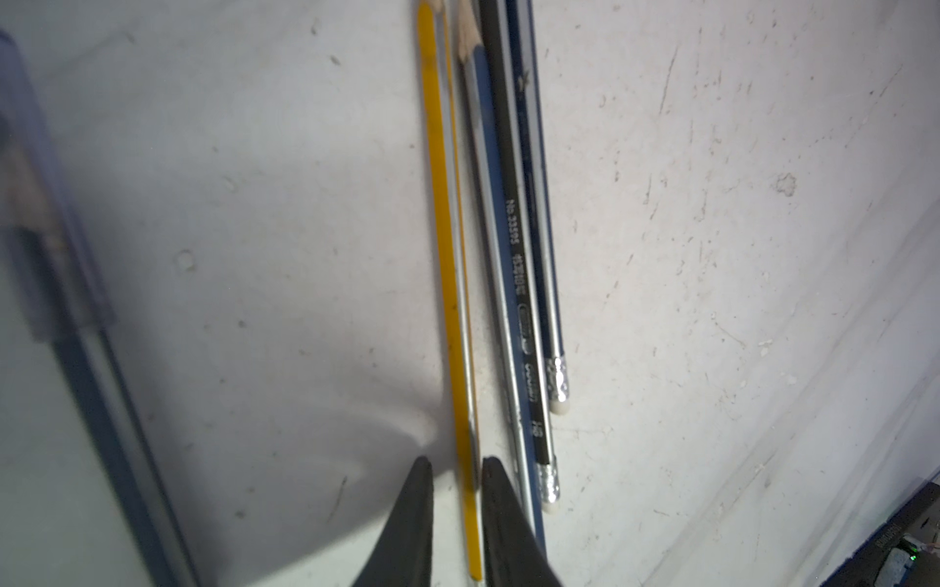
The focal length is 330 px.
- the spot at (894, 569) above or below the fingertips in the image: below
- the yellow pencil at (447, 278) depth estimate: 9.1 centimetres
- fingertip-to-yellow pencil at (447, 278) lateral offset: 0.4 centimetres left
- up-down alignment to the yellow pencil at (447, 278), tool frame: 4.9 centimetres up
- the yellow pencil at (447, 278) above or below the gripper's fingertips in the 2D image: above
